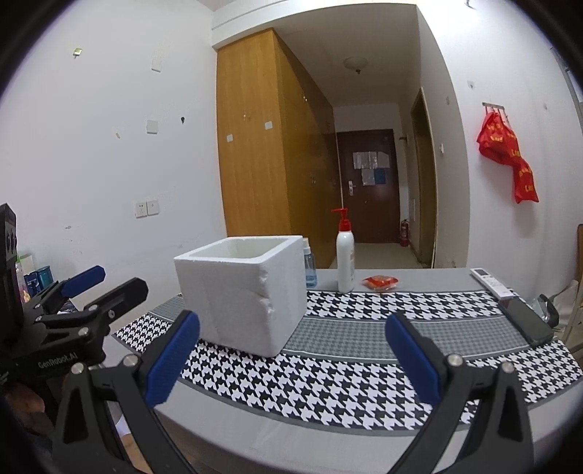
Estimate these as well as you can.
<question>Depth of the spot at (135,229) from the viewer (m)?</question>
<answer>1.04 m</answer>
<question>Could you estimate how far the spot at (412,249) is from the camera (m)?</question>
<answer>3.18 m</answer>
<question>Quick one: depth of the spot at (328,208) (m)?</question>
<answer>2.90 m</answer>
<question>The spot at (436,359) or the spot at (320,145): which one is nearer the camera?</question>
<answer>the spot at (436,359)</answer>
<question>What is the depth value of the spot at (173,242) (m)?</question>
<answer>1.32 m</answer>
